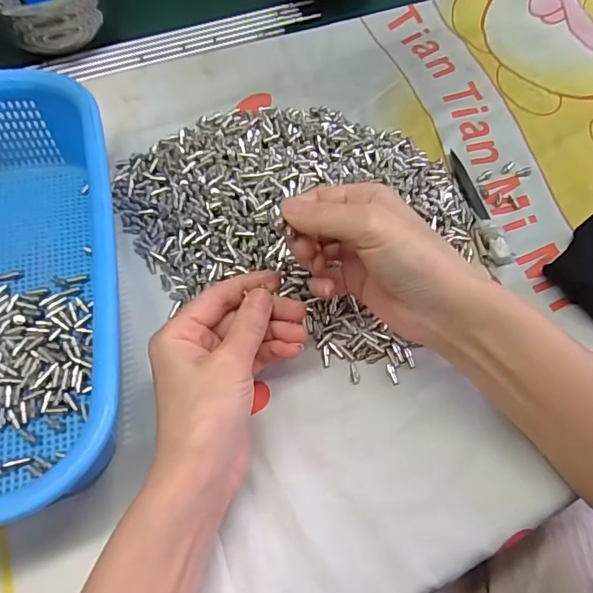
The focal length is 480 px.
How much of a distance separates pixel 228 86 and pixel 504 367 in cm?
33.4

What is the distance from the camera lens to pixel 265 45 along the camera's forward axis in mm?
442

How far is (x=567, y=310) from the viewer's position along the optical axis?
30.9 cm

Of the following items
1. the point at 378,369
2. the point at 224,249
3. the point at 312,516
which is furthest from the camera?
the point at 224,249

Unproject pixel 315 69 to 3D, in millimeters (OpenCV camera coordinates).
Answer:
(19, -202, 434)

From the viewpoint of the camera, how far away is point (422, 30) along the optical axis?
453 millimetres

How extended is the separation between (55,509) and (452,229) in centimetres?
30.6

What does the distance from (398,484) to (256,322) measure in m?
0.123

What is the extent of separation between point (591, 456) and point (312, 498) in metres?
0.150

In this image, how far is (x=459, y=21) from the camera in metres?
0.452

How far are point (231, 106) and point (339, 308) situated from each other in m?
0.213

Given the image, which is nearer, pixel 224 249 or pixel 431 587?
pixel 431 587

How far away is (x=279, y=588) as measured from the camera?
249mm

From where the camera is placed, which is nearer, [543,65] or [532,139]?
[532,139]

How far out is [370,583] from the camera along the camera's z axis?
24.9cm

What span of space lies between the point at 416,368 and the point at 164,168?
23.8cm

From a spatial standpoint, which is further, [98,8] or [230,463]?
[98,8]

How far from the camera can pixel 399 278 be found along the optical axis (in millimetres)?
234

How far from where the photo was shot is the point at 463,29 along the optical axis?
0.448 metres

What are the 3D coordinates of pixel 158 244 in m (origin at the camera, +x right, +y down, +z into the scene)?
(-0.097, -0.037, 0.356)

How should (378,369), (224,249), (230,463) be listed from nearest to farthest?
1. (230,463)
2. (378,369)
3. (224,249)

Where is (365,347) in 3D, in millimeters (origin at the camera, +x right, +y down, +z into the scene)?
(45, 34, 307)

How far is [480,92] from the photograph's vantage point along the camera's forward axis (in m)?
0.412
